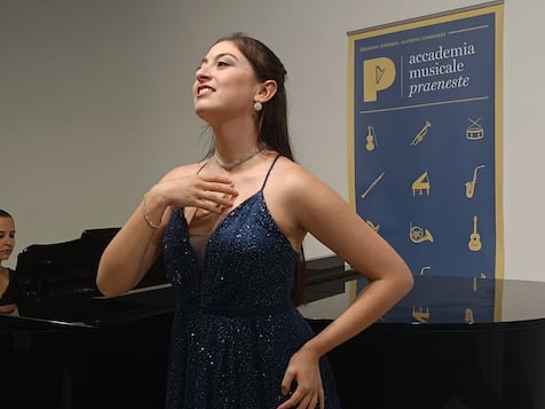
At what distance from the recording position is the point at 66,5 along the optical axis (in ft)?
17.7

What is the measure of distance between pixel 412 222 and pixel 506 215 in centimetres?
45

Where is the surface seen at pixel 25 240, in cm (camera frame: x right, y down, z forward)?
(-173, 25, 539)

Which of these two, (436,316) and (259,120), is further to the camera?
(436,316)

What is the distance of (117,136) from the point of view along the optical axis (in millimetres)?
5360

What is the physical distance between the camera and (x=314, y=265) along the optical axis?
3.04 m

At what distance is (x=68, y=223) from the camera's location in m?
5.48

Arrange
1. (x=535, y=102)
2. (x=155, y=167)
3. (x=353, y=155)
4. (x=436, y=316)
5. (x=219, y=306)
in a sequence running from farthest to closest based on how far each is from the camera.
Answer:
(x=155, y=167) → (x=353, y=155) → (x=535, y=102) → (x=436, y=316) → (x=219, y=306)

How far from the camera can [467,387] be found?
1997 mm

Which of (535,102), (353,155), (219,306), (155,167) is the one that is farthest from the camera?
(155,167)

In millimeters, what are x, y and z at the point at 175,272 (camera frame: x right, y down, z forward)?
(-198, 138, 1580)

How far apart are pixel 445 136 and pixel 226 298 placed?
85.5 inches

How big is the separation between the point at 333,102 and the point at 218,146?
2.37 meters

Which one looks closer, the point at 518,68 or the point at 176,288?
the point at 176,288

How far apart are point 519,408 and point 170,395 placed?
95 centimetres

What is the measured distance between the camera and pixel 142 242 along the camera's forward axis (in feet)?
5.24

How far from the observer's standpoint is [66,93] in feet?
17.9

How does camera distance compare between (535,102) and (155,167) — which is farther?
(155,167)

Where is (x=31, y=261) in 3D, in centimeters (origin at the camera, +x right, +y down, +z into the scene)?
(-73, 17, 231)

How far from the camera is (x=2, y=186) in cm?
532

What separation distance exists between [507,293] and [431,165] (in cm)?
109

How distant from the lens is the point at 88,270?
8.01 feet

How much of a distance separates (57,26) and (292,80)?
84.6 inches
